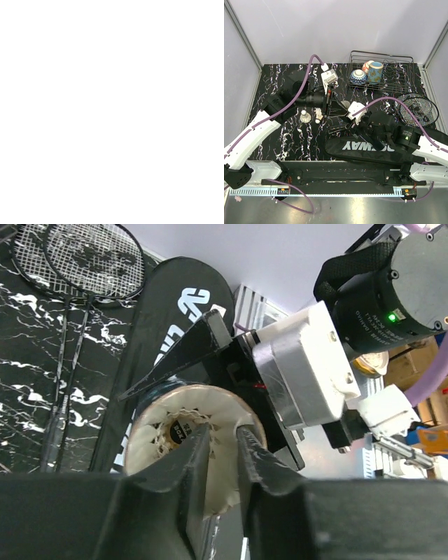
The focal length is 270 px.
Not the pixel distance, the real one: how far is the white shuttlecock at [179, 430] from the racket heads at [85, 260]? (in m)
Around 0.585 meters
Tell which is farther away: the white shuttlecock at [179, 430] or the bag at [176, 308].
The bag
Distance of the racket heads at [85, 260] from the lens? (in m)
Around 0.557 meters
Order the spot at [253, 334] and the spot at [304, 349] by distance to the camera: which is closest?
The spot at [304, 349]
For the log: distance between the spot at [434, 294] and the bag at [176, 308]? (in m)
Around 0.557 meters
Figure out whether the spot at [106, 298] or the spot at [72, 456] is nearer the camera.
The spot at [72, 456]
